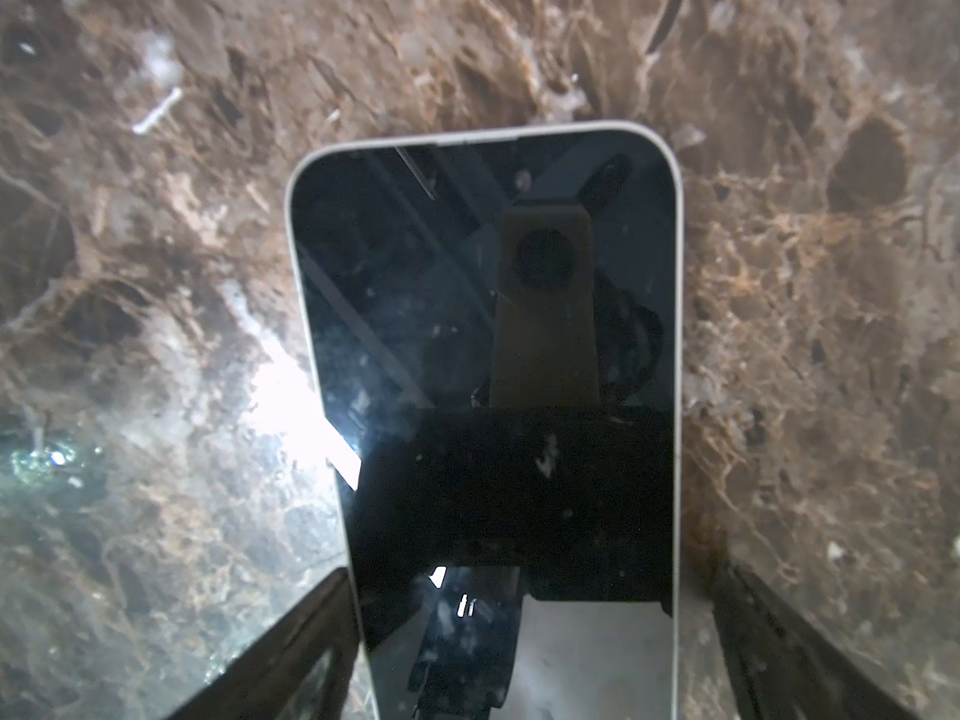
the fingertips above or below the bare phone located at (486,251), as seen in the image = below
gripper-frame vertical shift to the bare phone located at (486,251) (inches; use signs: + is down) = -3
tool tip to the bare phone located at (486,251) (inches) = 3
